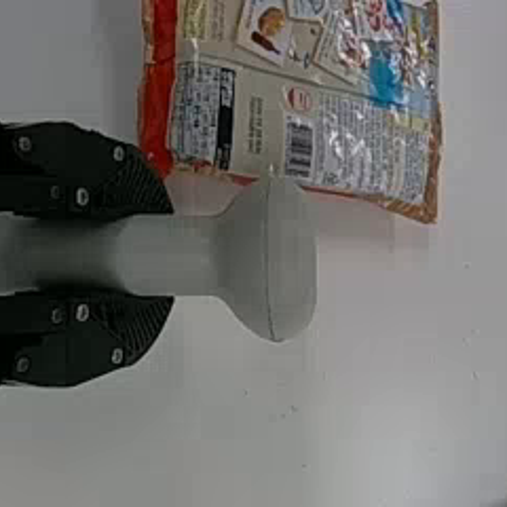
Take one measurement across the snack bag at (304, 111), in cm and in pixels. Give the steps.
Physical size: about 19.7 cm
Edges: (142, 111), (438, 111)
Apparent size = 438 - 142 = 296 px
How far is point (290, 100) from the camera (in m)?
0.272
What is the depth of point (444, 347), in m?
0.363
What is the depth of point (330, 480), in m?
0.301
